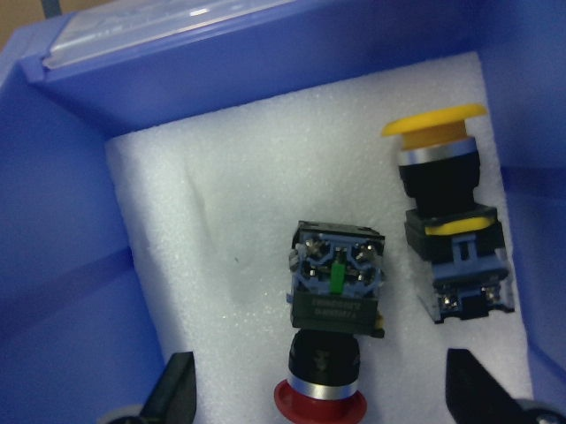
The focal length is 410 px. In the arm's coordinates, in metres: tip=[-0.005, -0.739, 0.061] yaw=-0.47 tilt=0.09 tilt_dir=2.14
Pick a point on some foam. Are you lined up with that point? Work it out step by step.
Foam: at (215, 187)
Spot straight below the gripper: (317, 358)
Gap right in the picture ≈ -0.046 m
Gap up in the picture ≈ 0.069 m
Picture right, in the arm's axes = (cos(yaw), sin(yaw)) = (cos(-0.47), sin(-0.47)) = (0.892, -0.453)
Picture up, in the arm's axes = (-sin(yaw), cos(yaw)) = (0.453, 0.892)
Move = gap right · picture right + gap up · picture up = -0.046 · (0.892, -0.453) + 0.069 · (0.453, 0.892) = (-0.010, 0.082) m
New position = tip + move = (-0.005, -0.739) + (-0.010, 0.082) = (-0.015, -0.657) m
Length of the move = √((-0.010)² + 0.082²) = 0.083 m
Lined up (within 0.02 m)? 0.083 ≥ 0.02, so no
